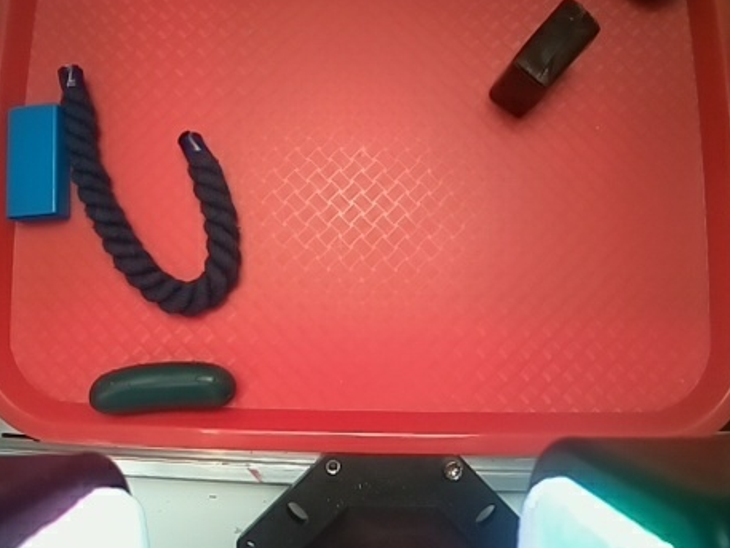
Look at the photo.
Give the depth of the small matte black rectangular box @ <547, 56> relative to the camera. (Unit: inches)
About 10.2 in.
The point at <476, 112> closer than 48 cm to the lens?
Yes.
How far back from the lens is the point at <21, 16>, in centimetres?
About 28.6 cm.
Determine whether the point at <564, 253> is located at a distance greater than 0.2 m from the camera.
Yes.
